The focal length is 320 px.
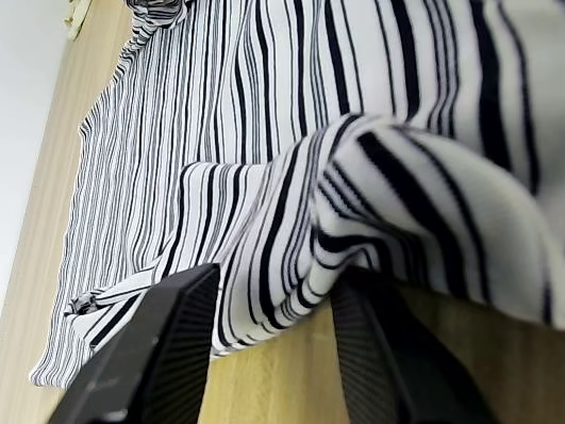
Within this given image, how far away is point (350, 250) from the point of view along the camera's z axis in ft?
0.25

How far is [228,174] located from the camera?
0.14m

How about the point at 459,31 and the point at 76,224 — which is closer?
the point at 459,31

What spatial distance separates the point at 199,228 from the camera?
0.14 m

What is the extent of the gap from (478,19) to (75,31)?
2.760ft

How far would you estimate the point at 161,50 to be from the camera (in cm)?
28.3

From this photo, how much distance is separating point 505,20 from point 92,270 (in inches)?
12.41

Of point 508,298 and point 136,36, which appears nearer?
point 508,298

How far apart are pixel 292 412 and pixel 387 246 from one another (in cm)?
7.2

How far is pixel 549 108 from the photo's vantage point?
73mm

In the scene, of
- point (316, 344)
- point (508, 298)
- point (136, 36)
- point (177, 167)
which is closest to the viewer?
point (508, 298)

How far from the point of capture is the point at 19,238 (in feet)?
2.02

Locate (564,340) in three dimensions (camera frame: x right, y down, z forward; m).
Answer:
(0.062, 0.028, 0.071)

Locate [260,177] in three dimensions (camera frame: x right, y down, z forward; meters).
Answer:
(-0.009, -0.013, 0.126)

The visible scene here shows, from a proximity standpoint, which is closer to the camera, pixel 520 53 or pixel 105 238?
pixel 520 53

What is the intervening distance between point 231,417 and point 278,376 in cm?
3.2

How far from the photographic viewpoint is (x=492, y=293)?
0.242ft

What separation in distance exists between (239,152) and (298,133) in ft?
0.11

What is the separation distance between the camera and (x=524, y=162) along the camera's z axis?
73 mm

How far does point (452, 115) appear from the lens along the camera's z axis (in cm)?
8.4

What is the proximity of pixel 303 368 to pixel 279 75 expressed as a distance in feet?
0.39

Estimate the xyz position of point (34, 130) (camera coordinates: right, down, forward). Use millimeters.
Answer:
(-533, -175, 685)

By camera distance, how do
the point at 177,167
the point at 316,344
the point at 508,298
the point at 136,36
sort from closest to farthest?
the point at 508,298 < the point at 316,344 < the point at 177,167 < the point at 136,36
